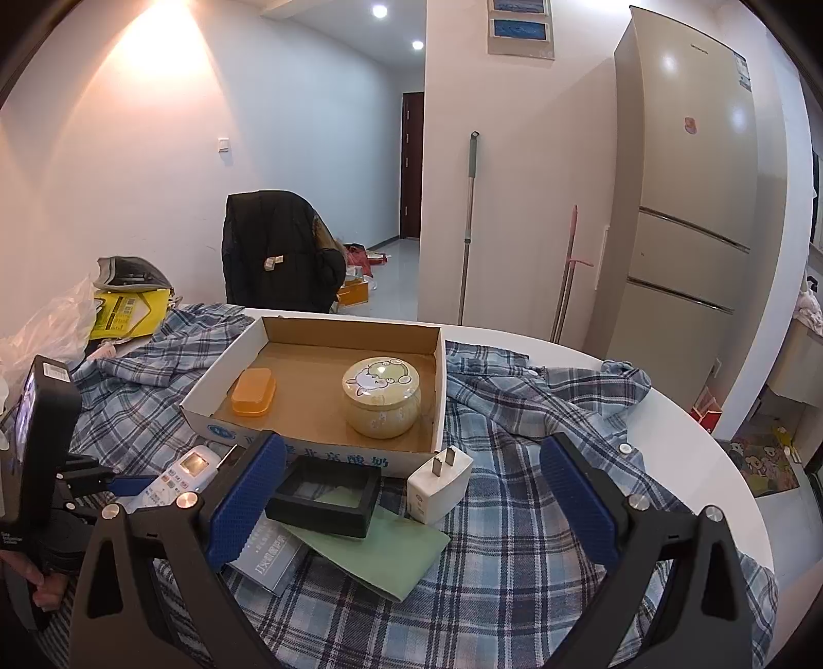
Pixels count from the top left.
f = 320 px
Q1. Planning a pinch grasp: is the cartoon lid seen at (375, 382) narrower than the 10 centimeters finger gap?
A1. yes

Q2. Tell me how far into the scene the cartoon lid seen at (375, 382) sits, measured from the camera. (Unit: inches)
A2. about 10.7 inches

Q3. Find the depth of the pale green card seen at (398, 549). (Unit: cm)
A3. about 17.0 centimeters

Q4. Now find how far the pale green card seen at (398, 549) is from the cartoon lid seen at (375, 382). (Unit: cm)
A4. about 14.2 centimeters

